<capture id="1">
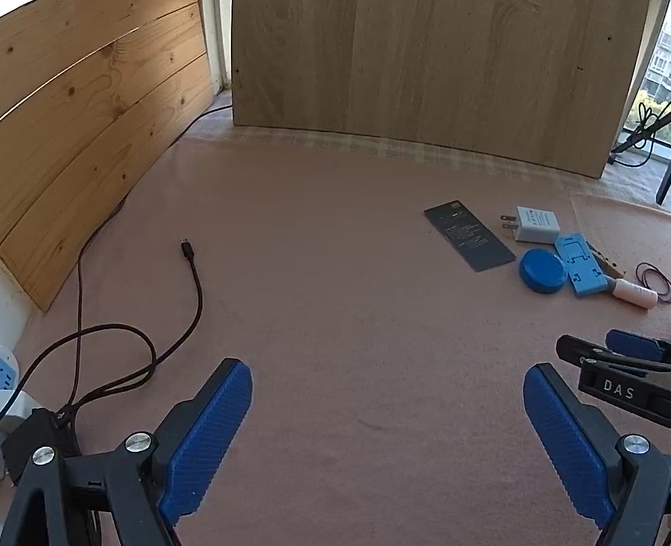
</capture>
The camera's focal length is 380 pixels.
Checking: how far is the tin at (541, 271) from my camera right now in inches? 12.8 in
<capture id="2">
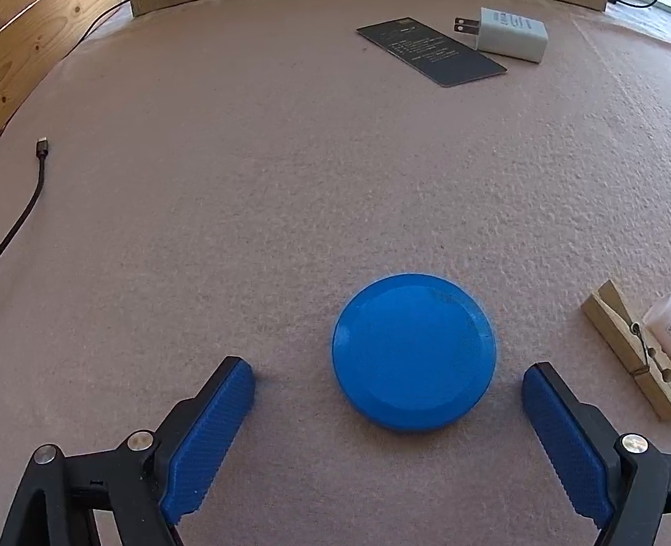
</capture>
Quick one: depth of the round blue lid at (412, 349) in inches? 4.2 in
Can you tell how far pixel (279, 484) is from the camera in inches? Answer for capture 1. 9.1 in
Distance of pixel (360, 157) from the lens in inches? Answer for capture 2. 6.5 in
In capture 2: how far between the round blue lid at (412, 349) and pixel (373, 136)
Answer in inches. 4.3 in
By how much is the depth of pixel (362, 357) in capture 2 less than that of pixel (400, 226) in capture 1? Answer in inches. 10.7 in
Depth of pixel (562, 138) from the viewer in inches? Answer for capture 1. 16.8 in
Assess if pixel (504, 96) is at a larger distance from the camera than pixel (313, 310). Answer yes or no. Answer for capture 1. yes
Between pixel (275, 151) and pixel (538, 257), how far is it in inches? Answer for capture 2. 5.0 in
